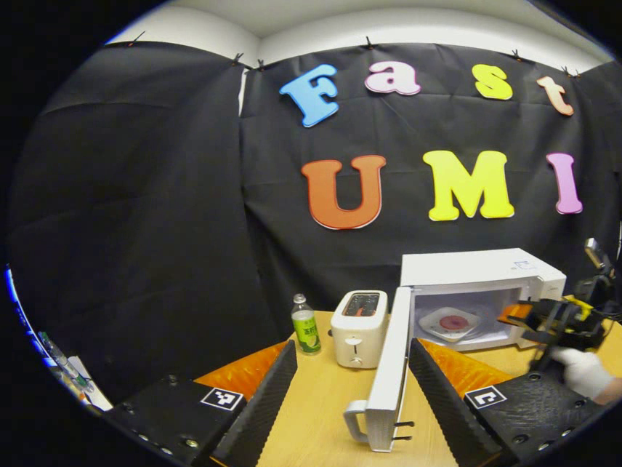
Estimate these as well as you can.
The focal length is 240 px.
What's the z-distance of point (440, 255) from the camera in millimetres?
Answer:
around 561 millimeters
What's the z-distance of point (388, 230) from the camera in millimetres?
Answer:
around 742 millimeters
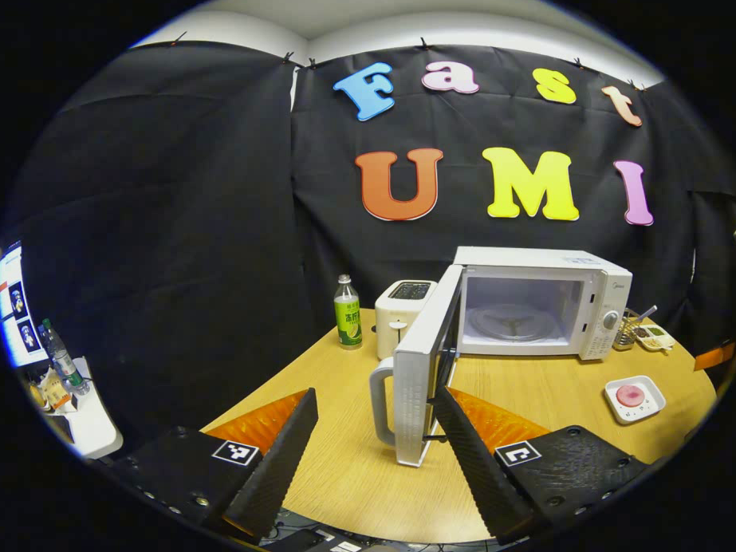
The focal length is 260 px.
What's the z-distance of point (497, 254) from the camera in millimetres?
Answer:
around 523 millimeters
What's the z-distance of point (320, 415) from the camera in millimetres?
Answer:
around 358 millimeters
